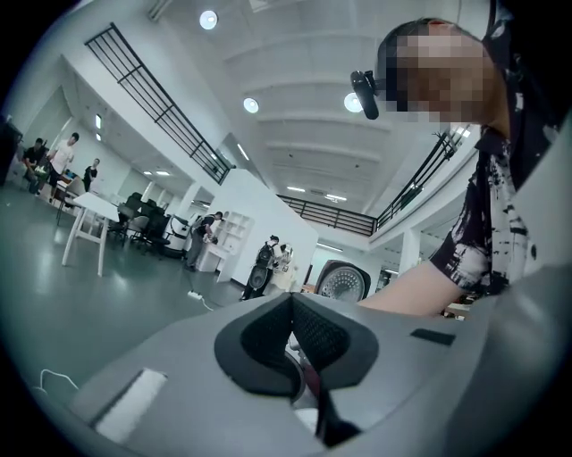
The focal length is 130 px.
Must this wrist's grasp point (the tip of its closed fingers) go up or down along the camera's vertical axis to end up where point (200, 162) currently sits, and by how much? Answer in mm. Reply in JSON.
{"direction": "up", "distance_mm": 2365}

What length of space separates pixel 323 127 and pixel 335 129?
1.679ft

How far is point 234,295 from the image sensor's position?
264.6 centimetres

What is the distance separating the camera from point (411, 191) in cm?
256.3

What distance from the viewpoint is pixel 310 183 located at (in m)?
8.190

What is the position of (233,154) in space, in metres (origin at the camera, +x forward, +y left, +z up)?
(6.550, 2.878, 3.910)

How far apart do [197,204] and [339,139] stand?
26.601ft

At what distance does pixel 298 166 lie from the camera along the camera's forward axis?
23.761ft

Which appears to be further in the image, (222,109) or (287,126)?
(287,126)

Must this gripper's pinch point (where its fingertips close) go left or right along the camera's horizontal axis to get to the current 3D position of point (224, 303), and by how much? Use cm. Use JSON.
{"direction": "left", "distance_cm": 112.5}

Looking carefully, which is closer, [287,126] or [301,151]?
[287,126]

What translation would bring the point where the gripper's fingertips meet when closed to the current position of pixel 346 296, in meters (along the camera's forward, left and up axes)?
(0.440, -0.263, -0.268)

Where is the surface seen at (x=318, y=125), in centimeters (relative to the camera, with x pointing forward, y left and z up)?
(461.4, -127.0, 408.5)

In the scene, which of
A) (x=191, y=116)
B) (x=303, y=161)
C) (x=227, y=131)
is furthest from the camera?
(x=303, y=161)

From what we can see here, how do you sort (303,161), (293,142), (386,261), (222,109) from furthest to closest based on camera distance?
(303,161), (293,142), (386,261), (222,109)

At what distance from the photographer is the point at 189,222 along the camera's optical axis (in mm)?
3289

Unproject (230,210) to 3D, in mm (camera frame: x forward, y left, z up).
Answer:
(4143, 1824, 537)

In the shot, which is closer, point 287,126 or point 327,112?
point 327,112

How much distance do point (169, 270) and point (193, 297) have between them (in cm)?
98.1

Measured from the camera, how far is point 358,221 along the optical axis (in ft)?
15.991

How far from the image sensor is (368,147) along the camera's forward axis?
15.115 feet

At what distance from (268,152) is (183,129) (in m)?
4.687

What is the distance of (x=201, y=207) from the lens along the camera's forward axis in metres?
7.029

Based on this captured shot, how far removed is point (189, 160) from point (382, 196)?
25.227ft

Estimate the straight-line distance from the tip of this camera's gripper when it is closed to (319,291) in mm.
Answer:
476

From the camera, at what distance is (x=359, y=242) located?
442.9 cm

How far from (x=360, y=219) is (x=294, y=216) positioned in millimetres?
2908
